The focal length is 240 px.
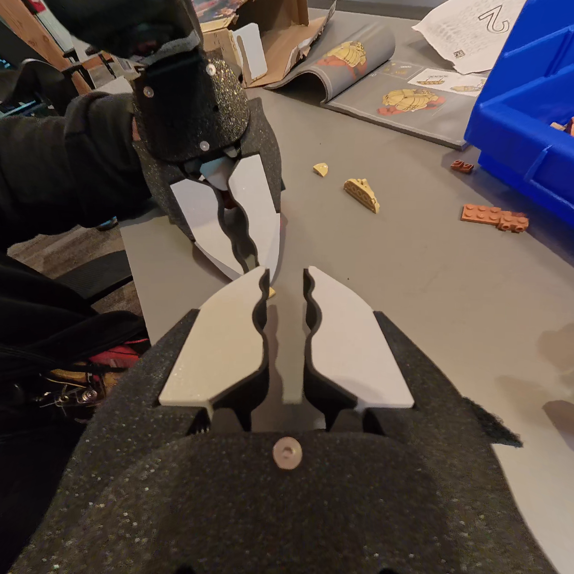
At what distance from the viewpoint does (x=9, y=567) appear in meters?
0.108

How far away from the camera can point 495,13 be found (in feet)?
1.036

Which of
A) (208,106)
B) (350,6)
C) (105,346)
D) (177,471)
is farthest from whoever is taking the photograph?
(350,6)

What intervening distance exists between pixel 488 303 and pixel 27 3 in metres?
3.332

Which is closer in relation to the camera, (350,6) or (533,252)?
(533,252)

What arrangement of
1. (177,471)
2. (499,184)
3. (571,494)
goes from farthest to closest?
(499,184)
(571,494)
(177,471)

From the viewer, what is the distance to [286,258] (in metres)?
0.214

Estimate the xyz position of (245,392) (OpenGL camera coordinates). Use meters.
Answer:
(-0.012, -0.030, -0.069)

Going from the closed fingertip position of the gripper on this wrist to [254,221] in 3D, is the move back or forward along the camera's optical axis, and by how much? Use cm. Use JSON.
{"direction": "forward", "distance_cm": 3.1}

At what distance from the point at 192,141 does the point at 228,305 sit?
0.407ft

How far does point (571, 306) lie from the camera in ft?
0.483

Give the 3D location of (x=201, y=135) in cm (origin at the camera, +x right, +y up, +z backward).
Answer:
(-5.5, 9.8, -15.5)

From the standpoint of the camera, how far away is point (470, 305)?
0.160m

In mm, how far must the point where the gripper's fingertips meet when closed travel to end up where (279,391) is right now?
81

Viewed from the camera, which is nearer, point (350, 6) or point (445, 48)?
point (445, 48)

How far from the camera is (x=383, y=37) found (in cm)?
31.9

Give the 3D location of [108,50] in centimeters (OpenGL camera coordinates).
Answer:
(-7.2, 9.6, -9.8)

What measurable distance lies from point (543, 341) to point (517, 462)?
69 millimetres

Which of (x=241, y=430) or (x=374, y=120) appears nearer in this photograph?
(x=241, y=430)

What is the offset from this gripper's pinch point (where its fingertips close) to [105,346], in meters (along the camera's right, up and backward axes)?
(-0.182, -0.069, -0.098)

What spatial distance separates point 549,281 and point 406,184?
0.426 ft

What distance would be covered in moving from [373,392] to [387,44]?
1.477 feet

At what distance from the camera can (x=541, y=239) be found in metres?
0.172

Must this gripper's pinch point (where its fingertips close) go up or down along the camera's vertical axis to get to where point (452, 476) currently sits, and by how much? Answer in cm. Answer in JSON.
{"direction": "down", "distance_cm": 4.9}

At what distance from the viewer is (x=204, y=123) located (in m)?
0.154

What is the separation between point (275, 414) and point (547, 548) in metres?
0.133

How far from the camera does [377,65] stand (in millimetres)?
329
